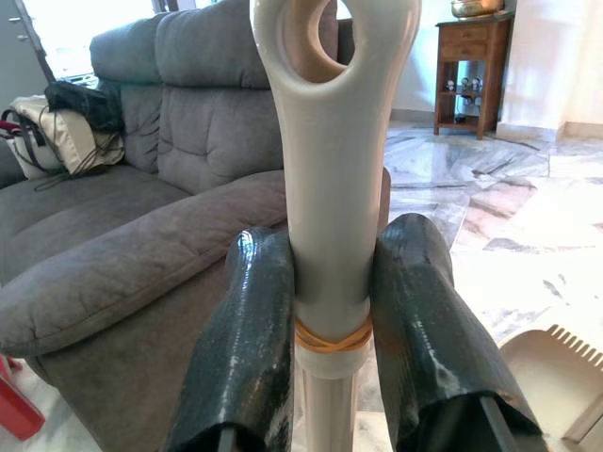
Can you see whether the surface at column 112, row 279 or the surface at column 344, row 296 is farther from the camera? Use a full sentence.
Measured from the camera, the farther of the surface at column 112, row 279 and the surface at column 344, row 296 is the surface at column 112, row 279.
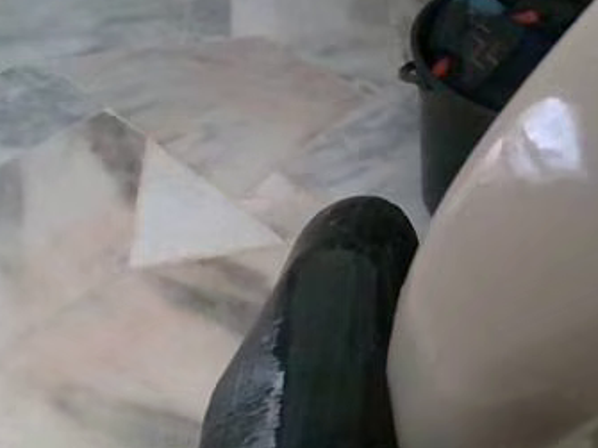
Can you see whether the surface at column 24, row 436 or the surface at column 50, row 225 is farther from the camera? Use a full sentence.
Measured from the camera, the farther of the surface at column 24, row 436 and the surface at column 50, row 225 is the surface at column 50, row 225.
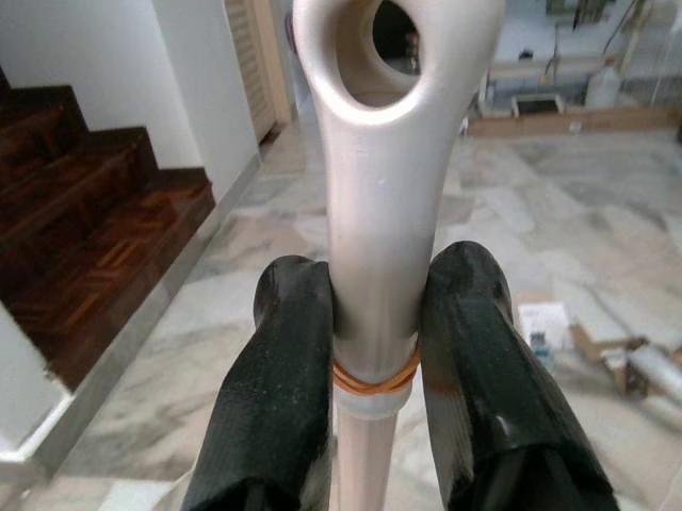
Can you see whether the broom seen at column 373, row 203 or the surface at column 644, row 358 is farther from the camera? Use a full sentence.
Measured from the camera, the farther of the broom seen at column 373, row 203 and the surface at column 644, row 358 is the surface at column 644, row 358.
